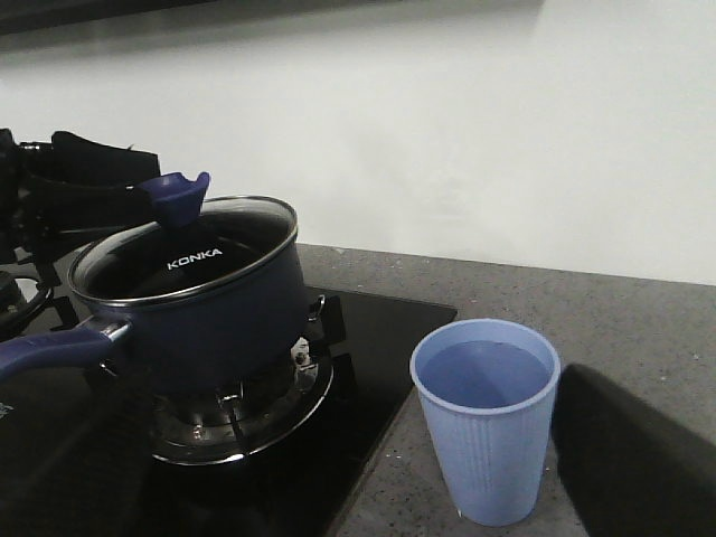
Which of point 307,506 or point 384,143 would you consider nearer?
point 307,506

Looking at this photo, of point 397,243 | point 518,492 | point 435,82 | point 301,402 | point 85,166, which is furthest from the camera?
point 397,243

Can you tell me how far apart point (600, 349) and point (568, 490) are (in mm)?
408

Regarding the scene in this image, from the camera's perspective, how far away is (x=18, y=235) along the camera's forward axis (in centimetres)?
33.7

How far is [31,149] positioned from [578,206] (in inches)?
18.58

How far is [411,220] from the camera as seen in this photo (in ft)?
2.117

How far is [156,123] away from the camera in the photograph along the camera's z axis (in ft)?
2.507

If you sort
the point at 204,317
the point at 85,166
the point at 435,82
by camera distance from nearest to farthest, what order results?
the point at 204,317 < the point at 85,166 < the point at 435,82

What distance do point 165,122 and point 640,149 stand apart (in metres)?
0.587

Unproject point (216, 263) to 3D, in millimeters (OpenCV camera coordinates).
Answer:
(-99, 5, 373)

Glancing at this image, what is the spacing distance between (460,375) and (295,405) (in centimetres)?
15.5

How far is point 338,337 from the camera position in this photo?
1.637 feet

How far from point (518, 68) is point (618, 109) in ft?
0.318

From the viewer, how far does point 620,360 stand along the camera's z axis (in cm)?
45.2

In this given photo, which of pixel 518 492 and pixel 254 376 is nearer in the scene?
pixel 518 492

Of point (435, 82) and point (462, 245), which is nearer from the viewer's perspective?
point (435, 82)

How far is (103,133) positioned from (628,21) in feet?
2.320

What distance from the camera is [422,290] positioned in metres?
0.587

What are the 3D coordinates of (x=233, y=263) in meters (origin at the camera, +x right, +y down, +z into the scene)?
(-0.088, 0.005, 0.374)

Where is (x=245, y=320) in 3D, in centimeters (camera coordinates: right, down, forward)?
(-8.1, 4.4, 38.1)

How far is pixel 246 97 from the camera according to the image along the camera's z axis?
67.5 cm

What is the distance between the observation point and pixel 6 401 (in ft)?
1.733

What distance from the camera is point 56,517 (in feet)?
0.230
